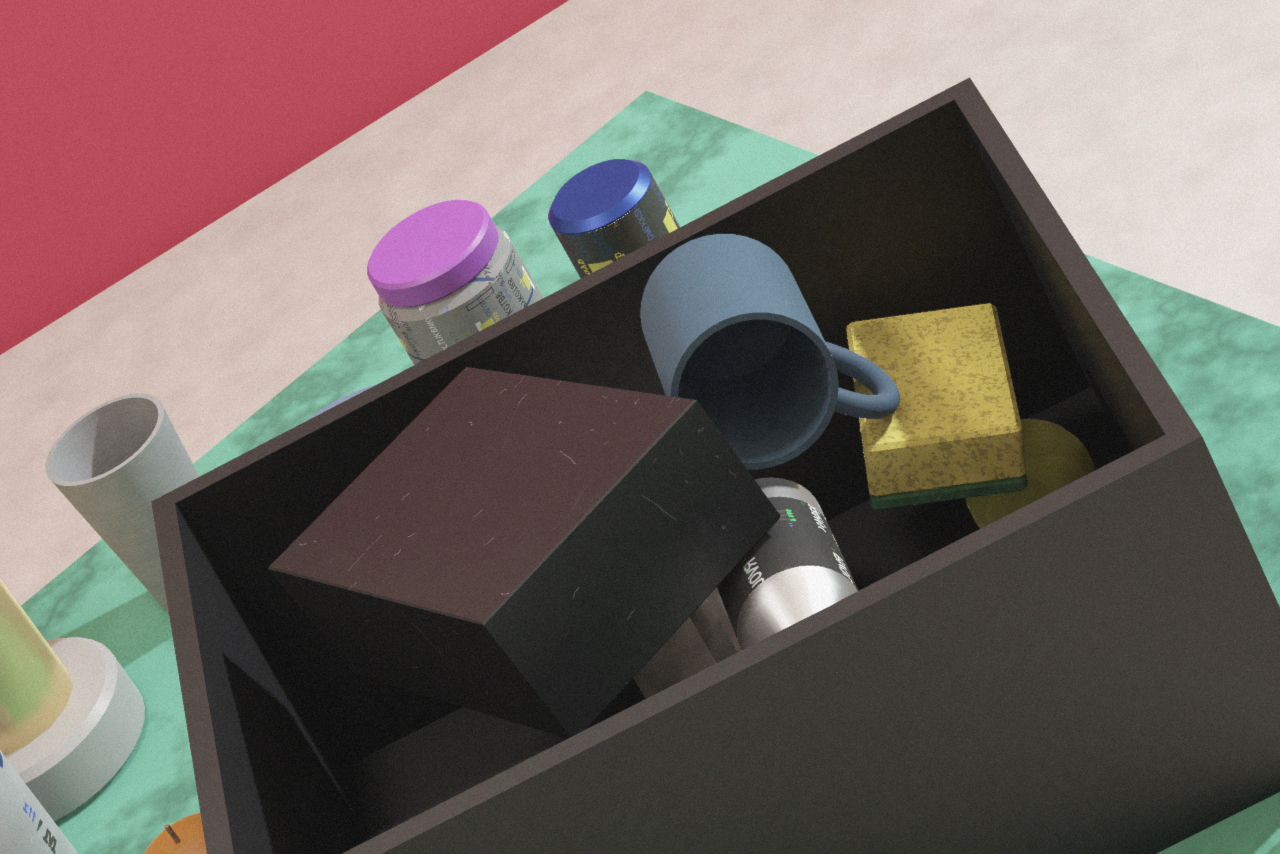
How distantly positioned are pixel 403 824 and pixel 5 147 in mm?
2772

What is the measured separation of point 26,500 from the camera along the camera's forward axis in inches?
149.11

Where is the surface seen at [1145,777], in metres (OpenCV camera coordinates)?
(0.192, 0.133, 1.341)

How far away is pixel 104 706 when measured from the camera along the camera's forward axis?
5.552 ft

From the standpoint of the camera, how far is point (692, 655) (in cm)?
148.7

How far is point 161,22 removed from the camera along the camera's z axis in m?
3.955

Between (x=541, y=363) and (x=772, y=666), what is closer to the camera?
(x=772, y=666)

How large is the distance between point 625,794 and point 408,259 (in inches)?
18.83

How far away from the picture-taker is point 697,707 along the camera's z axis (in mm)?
1281

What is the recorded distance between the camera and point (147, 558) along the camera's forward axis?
174.7cm

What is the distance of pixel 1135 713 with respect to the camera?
4.342 ft

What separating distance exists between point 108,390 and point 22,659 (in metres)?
2.237

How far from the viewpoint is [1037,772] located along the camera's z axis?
4.359 ft

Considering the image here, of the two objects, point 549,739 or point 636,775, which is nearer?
point 636,775

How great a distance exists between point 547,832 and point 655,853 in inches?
1.72

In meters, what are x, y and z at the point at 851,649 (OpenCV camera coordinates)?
(0.077, 0.081, 1.281)

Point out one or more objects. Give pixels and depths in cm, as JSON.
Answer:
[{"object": "sponge", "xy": [941, 408], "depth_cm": 146.6}]

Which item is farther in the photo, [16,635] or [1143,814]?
[16,635]
